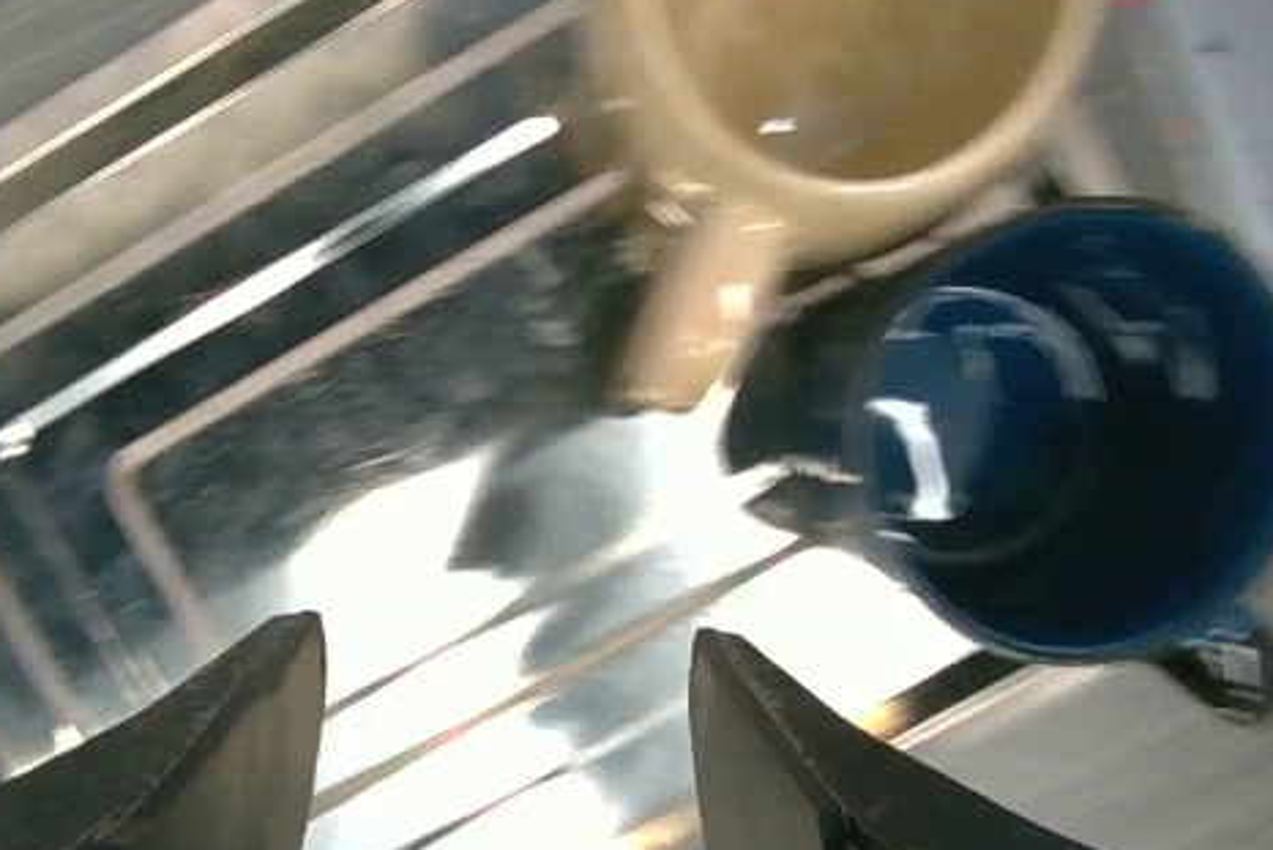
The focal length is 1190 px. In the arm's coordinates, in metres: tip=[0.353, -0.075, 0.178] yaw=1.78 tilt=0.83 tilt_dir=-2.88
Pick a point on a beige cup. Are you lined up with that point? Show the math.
Beige cup: at (848, 4)
Where the gripper would land if lowered straight down: (542, 548)
Gap right in the image ≈ 0.075 m
Gap up in the image ≈ 0.134 m
Image right, in the arm's axes = (cos(yaw), sin(yaw)) = (cos(1.78), sin(1.78)) = (-0.208, 0.978)
Image up, in the arm's axes = (-sin(yaw), cos(yaw)) = (-0.978, -0.208)
Move = gap right · image right + gap up · image up = 0.075 · (-0.208, 0.978) + 0.134 · (-0.978, -0.208) = (-0.147, 0.045) m
Goal = tip + move = (0.353, -0.075) + (-0.147, 0.045) = (0.206, -0.030) m
Length of the move = √((-0.147)² + 0.045²) = 0.154 m
Lined up (within 0.02 m)? 0.154 ≥ 0.02, so no
